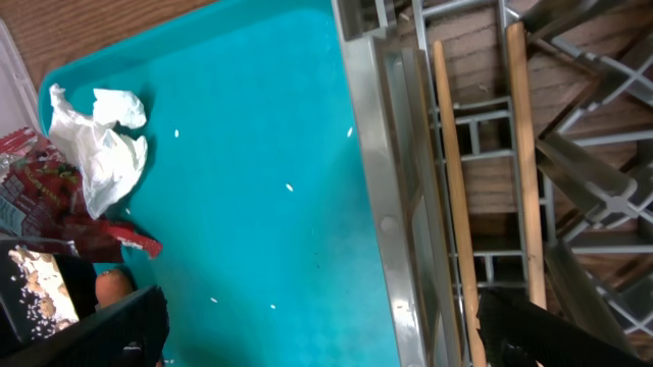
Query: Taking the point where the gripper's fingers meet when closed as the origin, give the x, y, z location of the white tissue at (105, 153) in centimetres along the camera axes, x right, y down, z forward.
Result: (-16.1, -5.6, 14.8)
